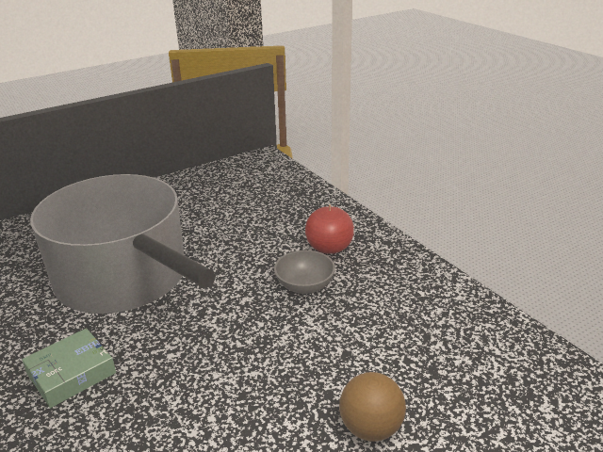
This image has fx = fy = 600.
Depth reading at the pot at (117, 262)? Reply in plain English.
Around 793 millimetres.
Depth reading at the spot at (86, 389)? Reply in plain English.
Around 716 millimetres.
Depth reading at the box at (69, 366)? Reply in plain English.
Around 712 millimetres.
